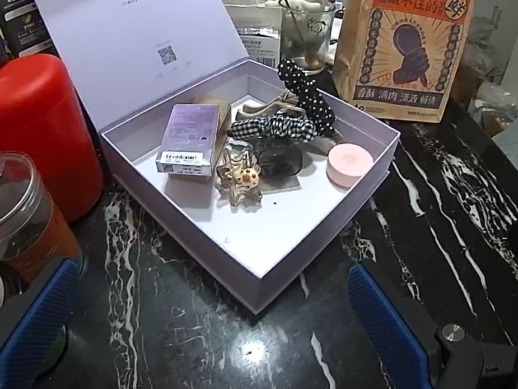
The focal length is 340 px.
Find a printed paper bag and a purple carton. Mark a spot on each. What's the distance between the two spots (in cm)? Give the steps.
Printed paper bag: at (407, 35), depth: about 34.2 cm
Purple carton: at (188, 140), depth: about 32.4 cm
Difference across the image: about 28.8 cm
Depth difference = 34.2 - 32.4 = 1.8 cm
Total distance = sqrt(difference across the image^2 + depth difference^2) = sqrt(28.8^2 + 1.8^2) = 28.9 cm
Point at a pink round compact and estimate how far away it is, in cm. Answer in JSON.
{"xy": [349, 163], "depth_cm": 33.4}
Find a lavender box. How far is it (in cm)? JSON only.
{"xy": [267, 231], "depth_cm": 30.9}
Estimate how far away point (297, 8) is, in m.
0.516
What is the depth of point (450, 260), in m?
0.264
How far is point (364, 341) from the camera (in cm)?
22.6
